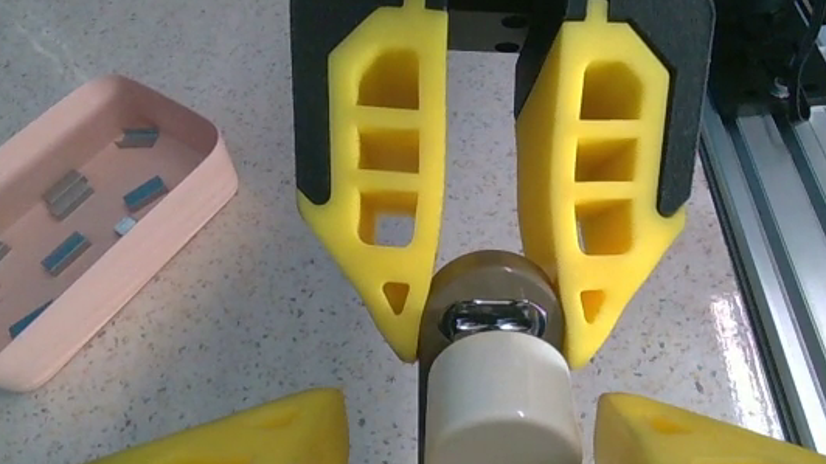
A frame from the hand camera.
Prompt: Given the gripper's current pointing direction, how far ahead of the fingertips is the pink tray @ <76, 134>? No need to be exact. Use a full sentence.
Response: The pink tray @ <76, 134> lies ahead of the gripper tips, along the gripper axis, by 303 millimetres.

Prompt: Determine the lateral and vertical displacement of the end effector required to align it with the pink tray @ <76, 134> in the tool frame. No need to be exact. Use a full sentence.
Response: The alignment correction needed for the pink tray @ <76, 134> in the gripper's own frame is 262 millimetres left and 66 millimetres down.

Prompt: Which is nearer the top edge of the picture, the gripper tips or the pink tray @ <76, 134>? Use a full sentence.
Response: The pink tray @ <76, 134> is nearer the top of the picture than the gripper tips.

